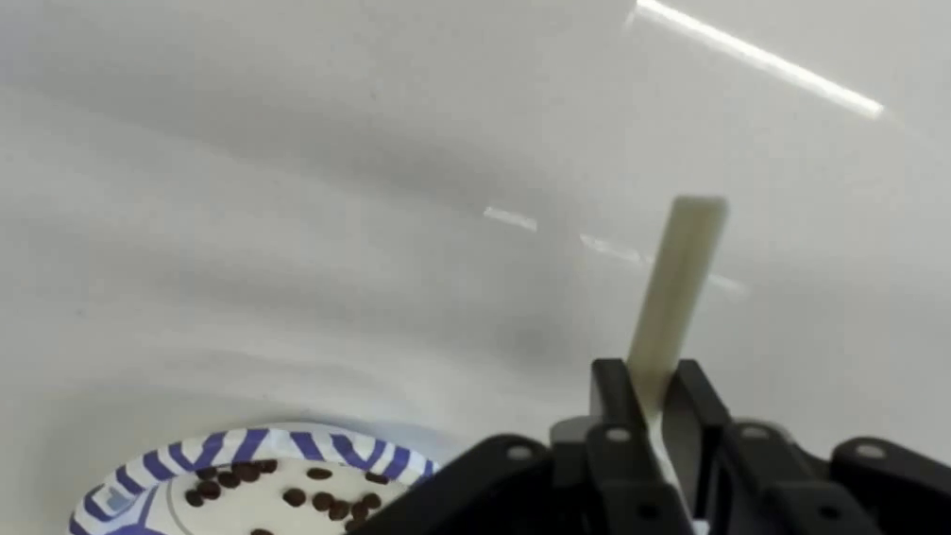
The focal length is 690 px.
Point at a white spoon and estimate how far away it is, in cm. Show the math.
Location: (680, 285)
Edge pixels: (644, 298), (692, 313)
Size in the image = √((692 - 644)² + (313 - 298)²) = 50 px
Actual size ≈ 1.1 cm
Depth = focal length × actual size / size in the image = 690 × 1.1 / 50 = 15.2 cm
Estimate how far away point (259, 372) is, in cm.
24.0
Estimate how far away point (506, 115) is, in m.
0.19
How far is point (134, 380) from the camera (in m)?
0.23
